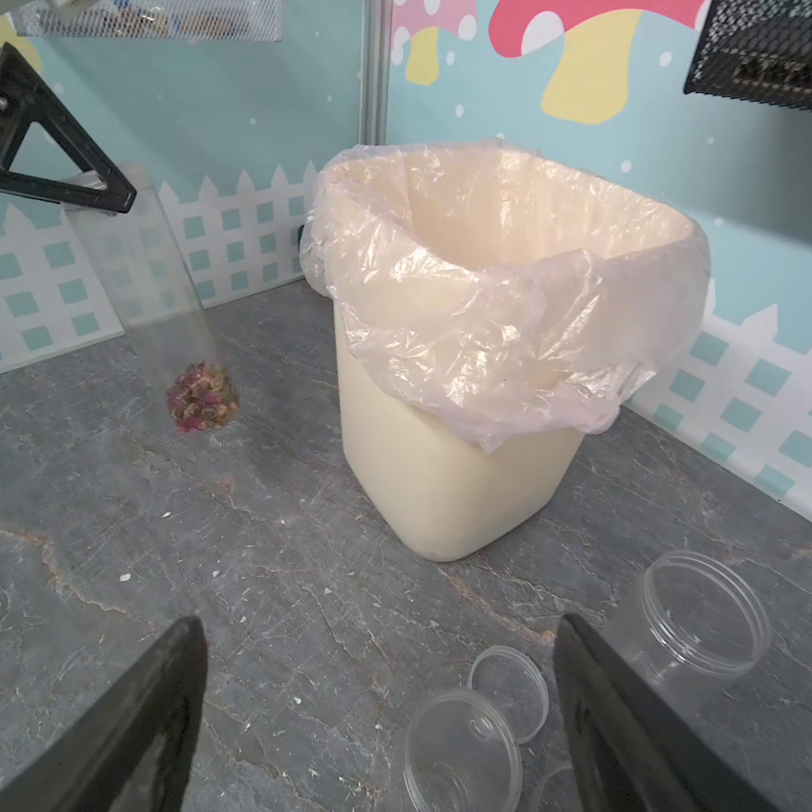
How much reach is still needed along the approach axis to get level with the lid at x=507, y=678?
15.3 cm
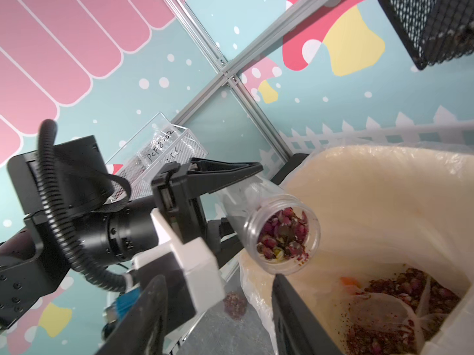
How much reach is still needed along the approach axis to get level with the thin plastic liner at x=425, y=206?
14.9 cm
